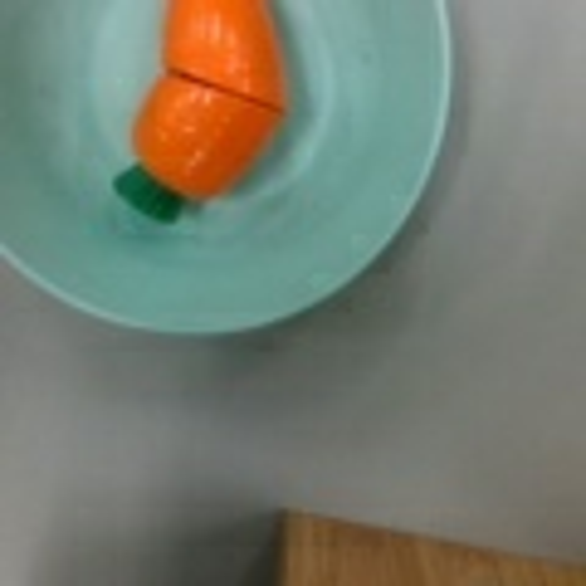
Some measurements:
range delta the spot at pixel <417, 568> minus the spot at pixel <393, 100> (cm) = 4.3
the toy carrot near <207, 104> distance to camera (cm) = 19.6
lens-to-spot at pixel <217, 437> distance (cm) = 25.8
the spot at pixel <75, 261> z-depth (cm) = 20.5
the spot at pixel <358, 446> distance to camera (cm) = 25.9
the spot at pixel <505, 266> depth (cm) = 24.1
camera-to-spot at pixel <373, 368> distance (cm) = 25.1
